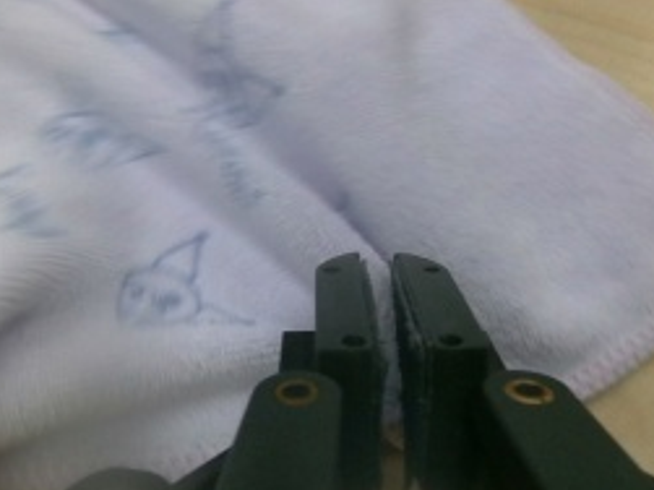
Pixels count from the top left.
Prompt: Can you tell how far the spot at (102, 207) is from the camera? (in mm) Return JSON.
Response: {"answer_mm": 128}

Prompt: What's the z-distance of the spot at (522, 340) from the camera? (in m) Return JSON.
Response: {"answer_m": 0.096}

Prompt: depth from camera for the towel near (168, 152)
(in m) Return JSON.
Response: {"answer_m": 0.140}

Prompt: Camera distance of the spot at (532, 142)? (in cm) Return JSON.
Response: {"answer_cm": 12.9}

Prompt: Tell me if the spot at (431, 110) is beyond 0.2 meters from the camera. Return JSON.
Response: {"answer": false}

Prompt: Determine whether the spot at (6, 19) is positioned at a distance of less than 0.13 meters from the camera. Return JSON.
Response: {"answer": false}

